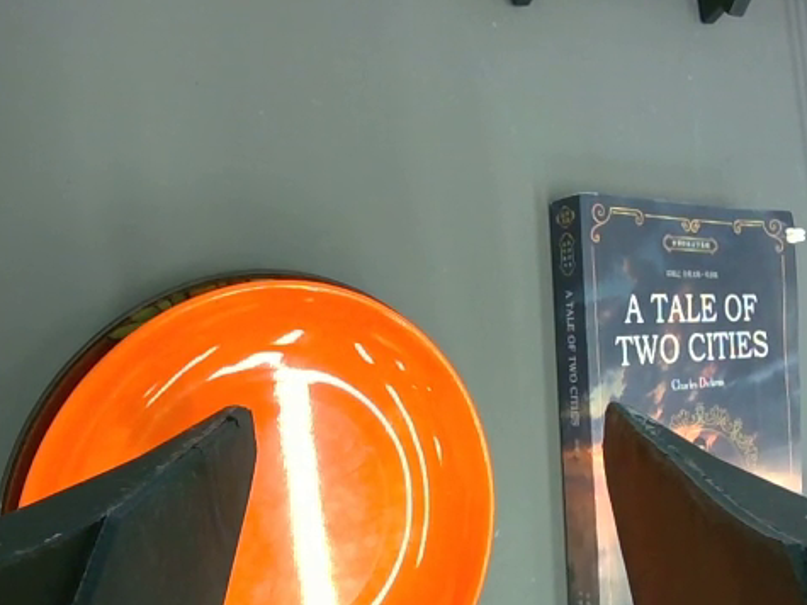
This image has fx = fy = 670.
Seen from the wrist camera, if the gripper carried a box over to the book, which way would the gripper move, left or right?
Right
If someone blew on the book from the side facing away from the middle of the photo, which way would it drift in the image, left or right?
Left
